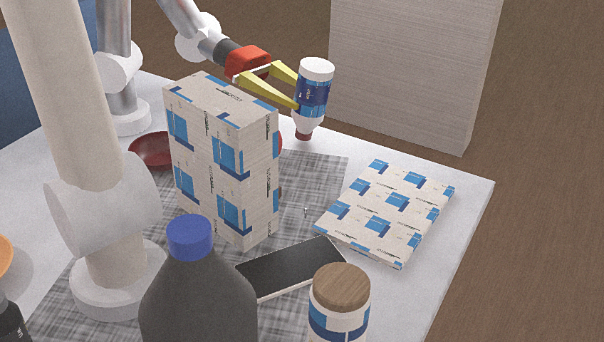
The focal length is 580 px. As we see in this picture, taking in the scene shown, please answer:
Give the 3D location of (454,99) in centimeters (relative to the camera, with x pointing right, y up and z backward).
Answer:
(53.1, 24.9, -202.4)

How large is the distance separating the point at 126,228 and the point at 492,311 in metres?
1.201

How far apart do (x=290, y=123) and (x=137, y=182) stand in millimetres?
474

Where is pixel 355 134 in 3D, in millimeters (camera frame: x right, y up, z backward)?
(208, 142, -2249)

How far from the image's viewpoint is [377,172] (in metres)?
0.947

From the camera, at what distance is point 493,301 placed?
1.596 m

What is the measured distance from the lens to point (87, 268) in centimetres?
72.9

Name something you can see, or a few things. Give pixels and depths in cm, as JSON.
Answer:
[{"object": "jar", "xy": [339, 304], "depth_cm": 61.2}, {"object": "book", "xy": [384, 213], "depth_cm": 86.6}, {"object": "phone", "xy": [288, 266], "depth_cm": 77.7}, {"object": "box", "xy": [224, 157], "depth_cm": 73.1}]

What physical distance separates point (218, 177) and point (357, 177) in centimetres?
26.3

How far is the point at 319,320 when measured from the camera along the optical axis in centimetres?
63.6

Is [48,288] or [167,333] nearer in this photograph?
[167,333]

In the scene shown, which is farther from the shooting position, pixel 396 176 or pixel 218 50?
pixel 218 50

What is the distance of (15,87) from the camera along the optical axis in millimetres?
1055

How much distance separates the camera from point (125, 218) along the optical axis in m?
0.641

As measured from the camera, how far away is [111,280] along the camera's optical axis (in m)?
0.696

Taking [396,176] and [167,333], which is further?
[396,176]

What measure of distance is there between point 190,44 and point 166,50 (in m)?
1.805

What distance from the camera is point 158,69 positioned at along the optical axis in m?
2.640
